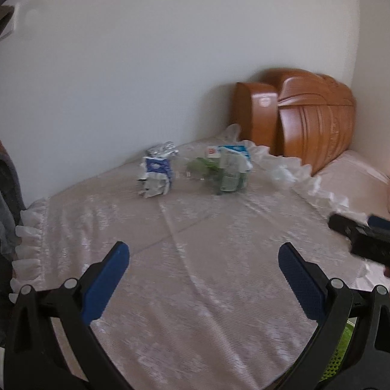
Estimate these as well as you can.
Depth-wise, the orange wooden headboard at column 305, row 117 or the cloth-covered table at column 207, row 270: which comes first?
cloth-covered table

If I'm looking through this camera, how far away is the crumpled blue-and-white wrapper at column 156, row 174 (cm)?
37.2

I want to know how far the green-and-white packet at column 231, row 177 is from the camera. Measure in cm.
37.3

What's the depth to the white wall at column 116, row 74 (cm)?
36.2

